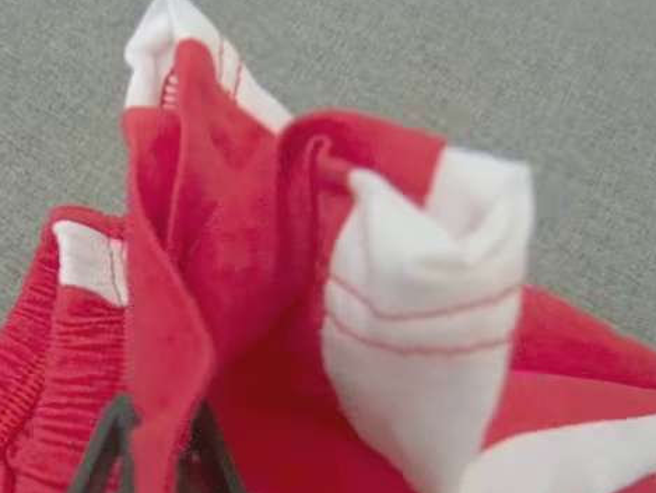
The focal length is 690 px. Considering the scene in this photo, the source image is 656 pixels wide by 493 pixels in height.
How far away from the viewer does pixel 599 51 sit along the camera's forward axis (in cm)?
24.6

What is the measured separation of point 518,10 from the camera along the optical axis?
0.25m

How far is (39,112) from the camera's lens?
202 millimetres

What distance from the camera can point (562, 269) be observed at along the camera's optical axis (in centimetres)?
20.2

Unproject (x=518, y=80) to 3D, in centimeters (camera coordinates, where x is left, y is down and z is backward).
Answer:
(-5.5, -4.8, -23.4)

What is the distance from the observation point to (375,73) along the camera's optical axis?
22.7 centimetres

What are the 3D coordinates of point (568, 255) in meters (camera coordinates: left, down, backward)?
(-0.064, 0.004, -0.204)

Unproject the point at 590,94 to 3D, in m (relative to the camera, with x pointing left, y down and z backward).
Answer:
(-0.076, -0.043, -0.236)

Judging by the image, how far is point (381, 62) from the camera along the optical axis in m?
0.23

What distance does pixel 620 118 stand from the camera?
0.763 feet

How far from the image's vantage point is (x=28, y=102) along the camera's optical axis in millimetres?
203

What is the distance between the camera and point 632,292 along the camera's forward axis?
0.20 metres
